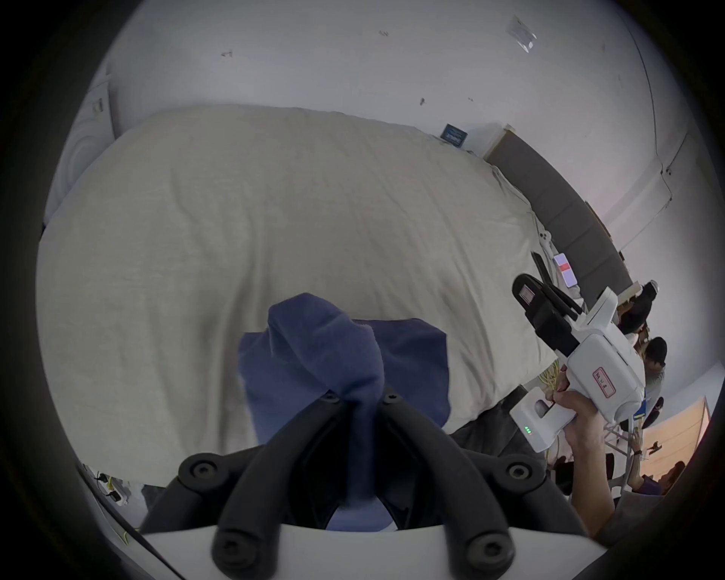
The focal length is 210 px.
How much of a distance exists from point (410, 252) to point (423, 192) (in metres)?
0.247

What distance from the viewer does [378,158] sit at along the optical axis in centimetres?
54.1

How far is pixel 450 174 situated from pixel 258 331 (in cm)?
79.3

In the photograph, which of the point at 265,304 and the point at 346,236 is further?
the point at 346,236

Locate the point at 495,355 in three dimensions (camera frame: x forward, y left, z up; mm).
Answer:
(353, -257, -124)

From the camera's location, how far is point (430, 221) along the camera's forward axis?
18.17 inches

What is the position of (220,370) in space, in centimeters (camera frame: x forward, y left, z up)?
(19.5, 16.0, -8.9)

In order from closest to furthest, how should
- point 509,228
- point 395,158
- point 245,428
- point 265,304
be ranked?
1. point 245,428
2. point 265,304
3. point 395,158
4. point 509,228

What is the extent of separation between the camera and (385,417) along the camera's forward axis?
77 mm

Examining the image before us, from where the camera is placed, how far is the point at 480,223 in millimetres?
562

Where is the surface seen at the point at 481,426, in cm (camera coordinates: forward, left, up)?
(34.7, -24.8, -28.2)

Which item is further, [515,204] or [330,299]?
[515,204]

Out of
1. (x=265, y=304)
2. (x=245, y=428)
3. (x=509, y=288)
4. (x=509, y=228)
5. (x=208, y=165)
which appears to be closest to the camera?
(x=245, y=428)

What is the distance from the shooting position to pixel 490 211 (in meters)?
0.635

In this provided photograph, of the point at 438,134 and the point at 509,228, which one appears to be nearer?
the point at 509,228

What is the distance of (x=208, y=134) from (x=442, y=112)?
1.141m

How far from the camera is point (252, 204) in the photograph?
1.026 ft

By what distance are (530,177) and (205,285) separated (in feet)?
4.591

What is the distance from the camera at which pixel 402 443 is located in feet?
0.206

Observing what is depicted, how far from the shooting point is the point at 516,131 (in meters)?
0.957

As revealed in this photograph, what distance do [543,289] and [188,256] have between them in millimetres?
468

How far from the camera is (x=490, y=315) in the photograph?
0.393m

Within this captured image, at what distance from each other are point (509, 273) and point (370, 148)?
549 millimetres
